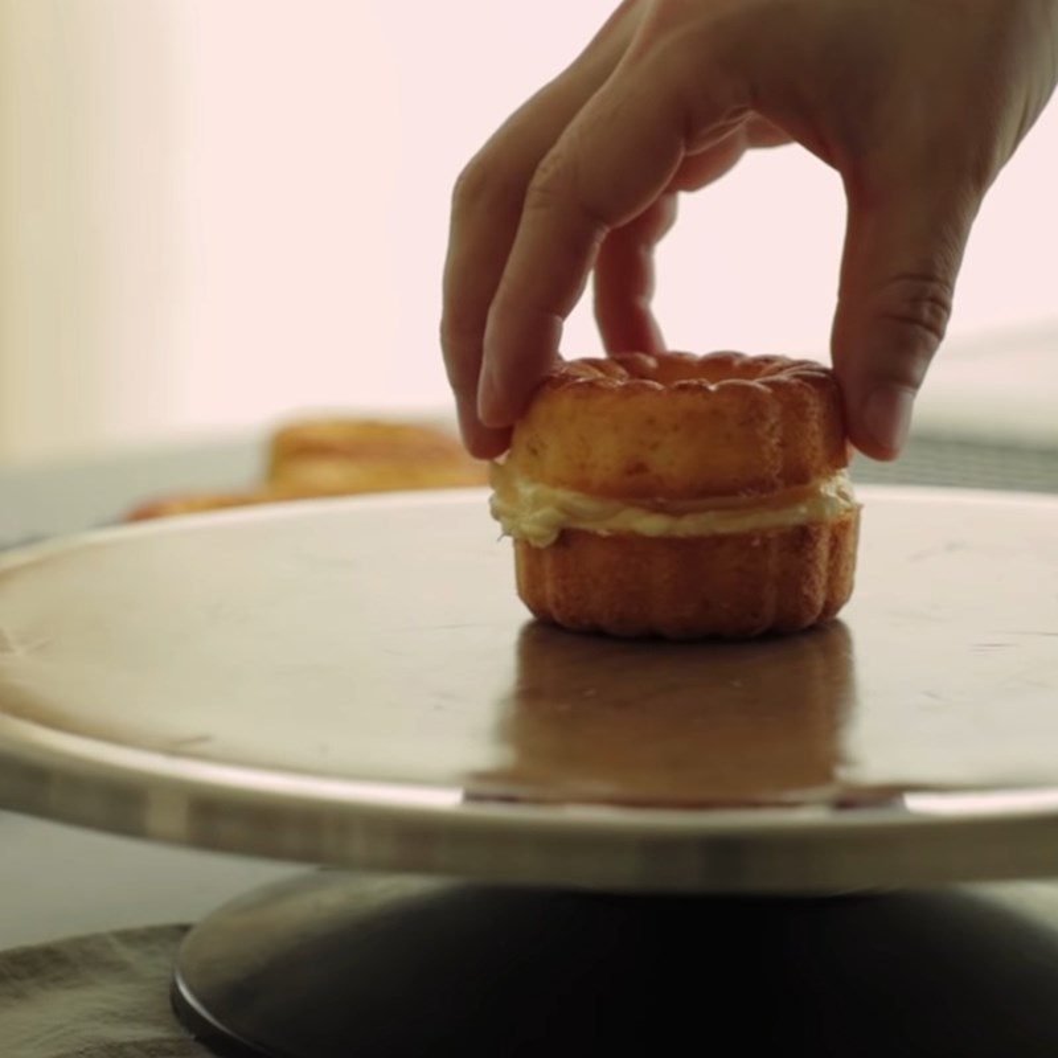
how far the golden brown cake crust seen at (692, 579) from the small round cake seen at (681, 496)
Estimated: 0.016 m.

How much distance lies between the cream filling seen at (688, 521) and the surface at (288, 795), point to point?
I get 0.142 m.

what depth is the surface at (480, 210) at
About 0.688 m.

